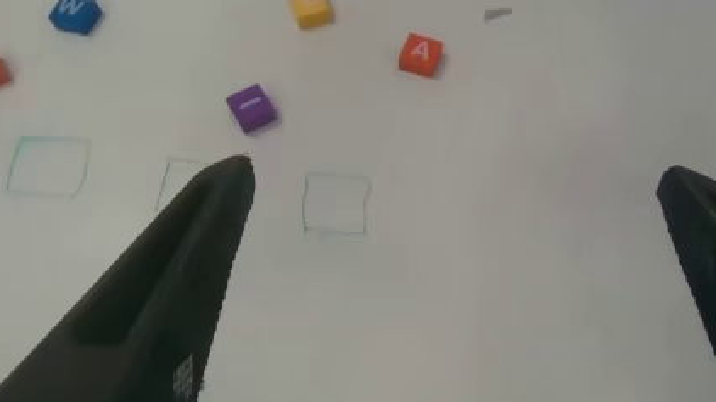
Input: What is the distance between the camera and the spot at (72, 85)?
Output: roughly 19.2 inches
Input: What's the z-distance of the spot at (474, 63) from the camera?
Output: roughly 18.6 inches
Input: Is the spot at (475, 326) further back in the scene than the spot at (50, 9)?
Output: no
